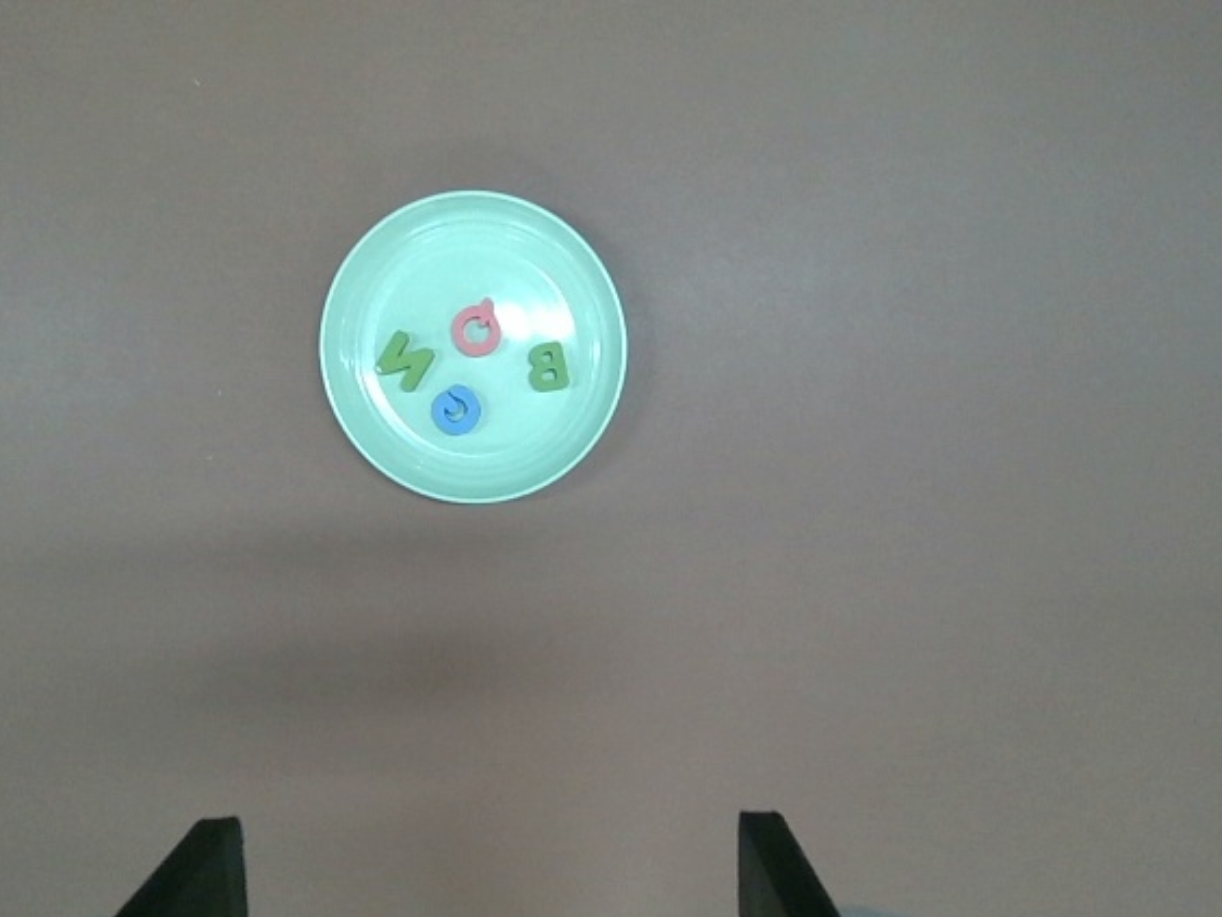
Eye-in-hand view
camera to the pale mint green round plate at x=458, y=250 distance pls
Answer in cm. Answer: approx. 55.0 centimetres
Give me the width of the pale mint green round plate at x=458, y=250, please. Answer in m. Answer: approx. 0.196 metres
